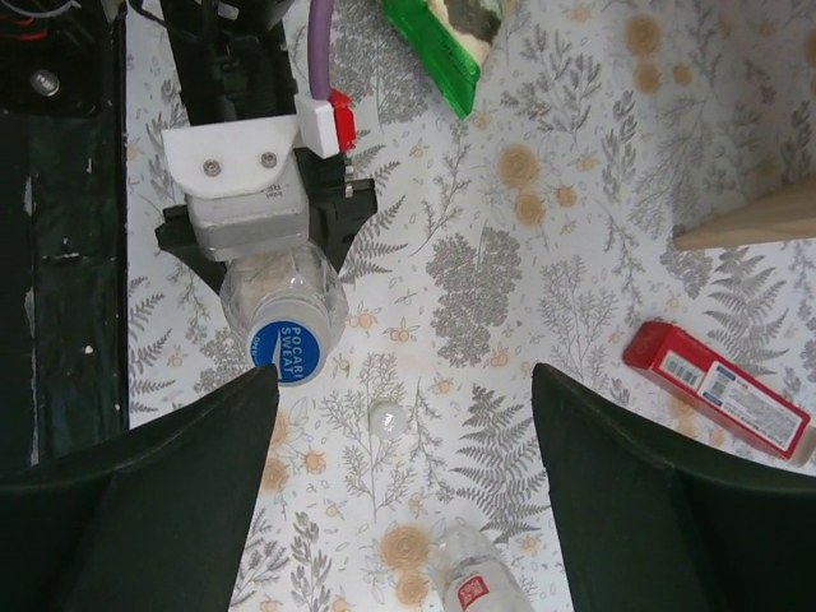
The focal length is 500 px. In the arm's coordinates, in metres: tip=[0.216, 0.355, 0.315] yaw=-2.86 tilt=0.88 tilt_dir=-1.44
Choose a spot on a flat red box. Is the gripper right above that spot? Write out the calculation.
Flat red box: pixel (721, 389)
Spot straight below the gripper: (346, 331)
Gap right in the picture ≈ 0.344 m
Gap up in the picture ≈ -0.055 m
Picture right, in the arm's axes = (cos(yaw), sin(yaw)) = (cos(-2.86), sin(-2.86)) = (-0.961, -0.278)
Picture up, in the arm's axes = (-sin(yaw), cos(yaw)) = (0.278, -0.961)
Move = gap right × picture right + gap up × picture up = 0.344 × (-0.961, -0.278) + (-0.055) × (0.278, -0.961) = (-0.346, -0.043) m
Target = tip + move = (0.216, 0.355) + (-0.346, -0.043) = (-0.130, 0.312) m
Distance to move = √((-0.346)² + (-0.043)²) = 0.349 m
Lined up (within 0.02 m)? 0.349 ≥ 0.02, so no
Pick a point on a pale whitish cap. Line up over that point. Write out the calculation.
Pale whitish cap: pixel (385, 416)
Spot straight below the gripper: (346, 331)
Gap right in the picture ≈ 0.034 m
Gap up in the picture ≈ -0.076 m
Picture right, in the arm's axes = (cos(yaw), sin(yaw)) = (cos(-2.86), sin(-2.86)) = (-0.961, -0.278)
Picture up, in the arm's axes = (-sin(yaw), cos(yaw)) = (0.278, -0.961)
Move = gap right × picture right + gap up × picture up = 0.034 × (-0.961, -0.278) + (-0.076) × (0.278, -0.961) = (-0.054, 0.064) m
Target = tip + move = (0.216, 0.355) + (-0.054, 0.064) = (0.162, 0.419) m
Distance to move = √((-0.054)² + 0.064²) = 0.084 m
Lined up before the move (within 0.02 m)? 0.084 ≥ 0.02, so no
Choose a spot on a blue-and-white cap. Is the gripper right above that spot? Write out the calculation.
Blue-and-white cap: pixel (283, 351)
Spot straight below the gripper: (346, 331)
Gap right in the picture ≈ -0.037 m
Gap up in the picture ≈ 0.005 m, after correcting for the viewing angle (in raw pixels, the point is below the landing spot)
Picture right, in the arm's axes = (cos(yaw), sin(yaw)) = (cos(-2.86), sin(-2.86)) = (-0.961, -0.278)
Picture up, in the arm's axes = (-sin(yaw), cos(yaw)) = (0.278, -0.961)
Move = gap right × picture right + gap up × picture up = -0.037 × (-0.961, -0.278) + 0.005 × (0.278, -0.961) = (0.037, 0.005) m
Target = tip + move = (0.216, 0.355) + (0.037, 0.005) = (0.253, 0.360) m
Distance to move = √(0.037² + 0.005²) = 0.037 m
Lined up (within 0.02 m)? 0.037 ≥ 0.02, so no
